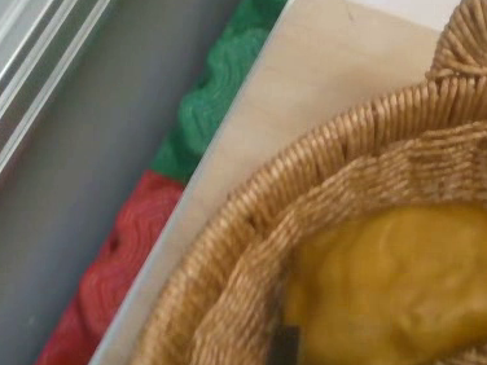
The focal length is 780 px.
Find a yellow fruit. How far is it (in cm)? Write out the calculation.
Location: (398, 287)
Endpoints: (386, 211), (435, 358)
Apparent size = √((435 − 386)² + (358 − 211)²) = 155 px
True size ≈ 5.1 cm
Distance = focal length × true size ÷ apparent size = 780 × 5.1 ÷ 155 = 25.7 cm
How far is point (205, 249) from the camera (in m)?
0.245
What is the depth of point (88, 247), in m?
0.646
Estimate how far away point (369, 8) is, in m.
0.364
